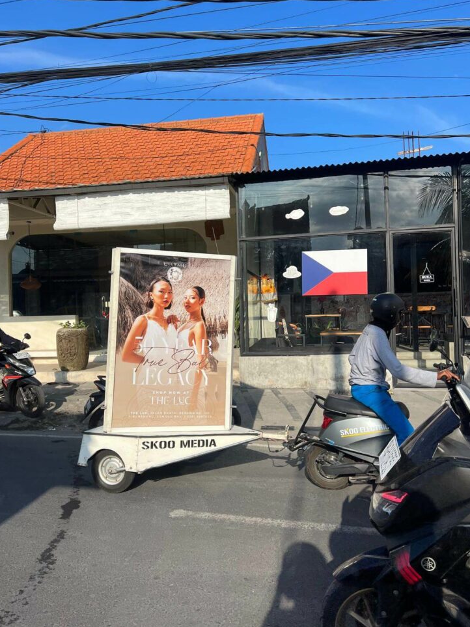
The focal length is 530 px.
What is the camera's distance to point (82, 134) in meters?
16.7

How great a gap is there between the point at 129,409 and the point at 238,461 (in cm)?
166

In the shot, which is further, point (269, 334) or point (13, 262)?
point (13, 262)

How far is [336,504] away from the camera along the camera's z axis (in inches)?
183

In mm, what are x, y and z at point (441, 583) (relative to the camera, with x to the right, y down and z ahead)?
(823, 1073, 2122)

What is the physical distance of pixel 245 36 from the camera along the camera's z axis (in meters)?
6.93

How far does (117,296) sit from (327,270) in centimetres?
623

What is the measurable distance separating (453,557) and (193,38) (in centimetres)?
661

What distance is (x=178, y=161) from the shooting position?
500 inches

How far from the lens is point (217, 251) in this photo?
45.2 ft

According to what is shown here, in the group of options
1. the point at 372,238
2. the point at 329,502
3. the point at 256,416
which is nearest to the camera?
the point at 329,502

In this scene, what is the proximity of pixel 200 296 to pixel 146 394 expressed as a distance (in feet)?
3.51

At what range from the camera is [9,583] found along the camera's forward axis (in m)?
3.37

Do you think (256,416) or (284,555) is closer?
(284,555)

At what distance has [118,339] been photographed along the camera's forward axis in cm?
492

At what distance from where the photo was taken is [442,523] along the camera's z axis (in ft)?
7.06

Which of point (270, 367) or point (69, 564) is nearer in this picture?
point (69, 564)

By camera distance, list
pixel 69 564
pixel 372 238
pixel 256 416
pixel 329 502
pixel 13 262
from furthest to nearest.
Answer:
1. pixel 13 262
2. pixel 372 238
3. pixel 256 416
4. pixel 329 502
5. pixel 69 564

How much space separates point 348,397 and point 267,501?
47.0 inches

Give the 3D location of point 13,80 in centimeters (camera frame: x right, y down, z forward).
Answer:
(-340, -358, 814)

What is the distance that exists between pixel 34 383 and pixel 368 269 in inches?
250

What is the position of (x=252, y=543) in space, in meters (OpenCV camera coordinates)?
(0.13, 1.69, 3.90)

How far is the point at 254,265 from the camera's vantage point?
10.7m
